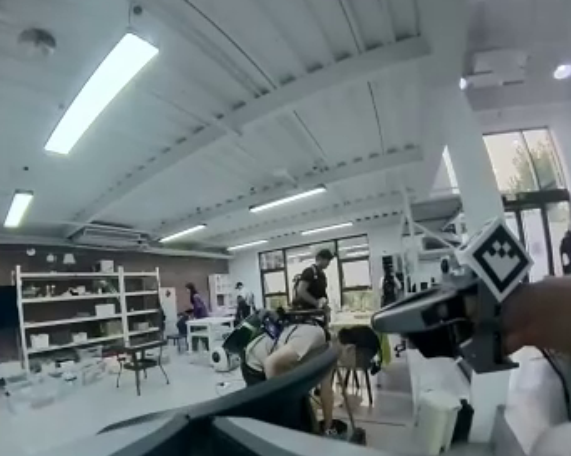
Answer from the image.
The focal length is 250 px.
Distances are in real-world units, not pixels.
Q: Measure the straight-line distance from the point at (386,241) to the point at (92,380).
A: 591 centimetres.
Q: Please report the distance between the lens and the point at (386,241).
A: 522 centimetres.
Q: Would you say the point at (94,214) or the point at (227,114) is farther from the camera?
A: The point at (94,214).
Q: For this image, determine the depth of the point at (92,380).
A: 260 centimetres.
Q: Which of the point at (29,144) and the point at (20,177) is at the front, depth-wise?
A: The point at (29,144).
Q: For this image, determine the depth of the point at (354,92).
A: 256 centimetres.
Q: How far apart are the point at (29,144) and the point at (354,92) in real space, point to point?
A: 323 centimetres.
